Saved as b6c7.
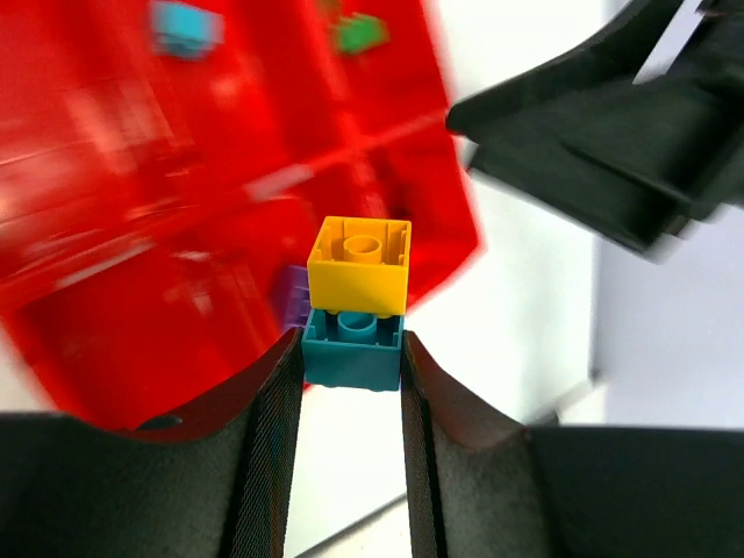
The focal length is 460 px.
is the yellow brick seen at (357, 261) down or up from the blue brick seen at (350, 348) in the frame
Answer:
up
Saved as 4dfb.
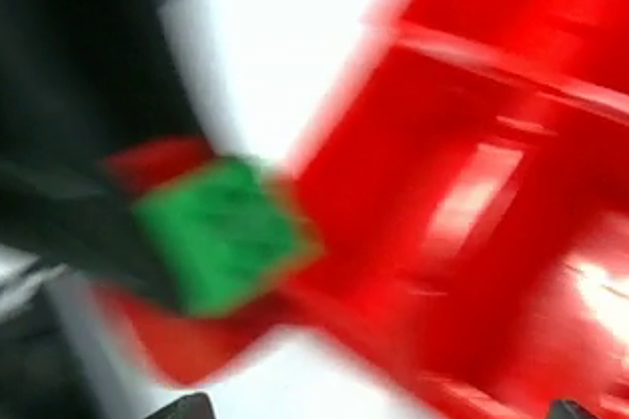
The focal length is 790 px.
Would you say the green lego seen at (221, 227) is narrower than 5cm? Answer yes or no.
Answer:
Yes
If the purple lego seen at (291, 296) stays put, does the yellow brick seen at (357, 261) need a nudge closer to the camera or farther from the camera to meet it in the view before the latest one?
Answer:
farther
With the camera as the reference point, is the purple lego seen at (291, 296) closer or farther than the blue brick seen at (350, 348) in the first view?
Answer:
farther
